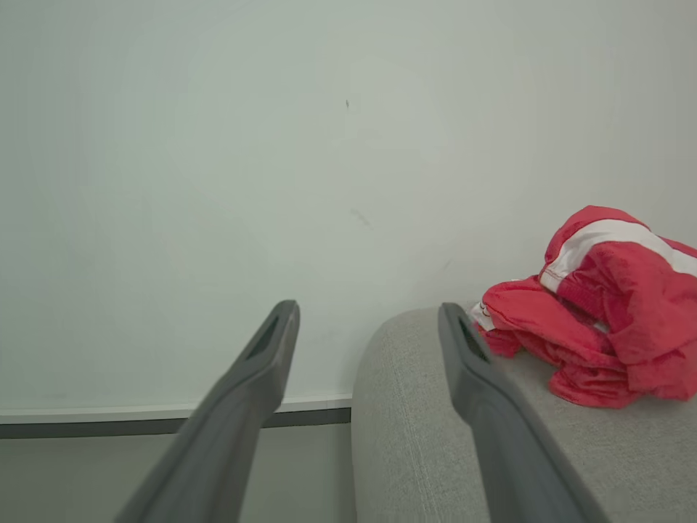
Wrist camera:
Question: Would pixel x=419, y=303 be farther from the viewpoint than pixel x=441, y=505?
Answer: Yes.

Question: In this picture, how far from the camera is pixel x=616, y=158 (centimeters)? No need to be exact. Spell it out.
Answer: Fifty-five centimetres.

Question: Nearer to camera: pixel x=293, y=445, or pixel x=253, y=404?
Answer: Pixel x=253, y=404.

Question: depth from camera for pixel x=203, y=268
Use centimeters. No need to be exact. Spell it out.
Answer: Fifty-nine centimetres.

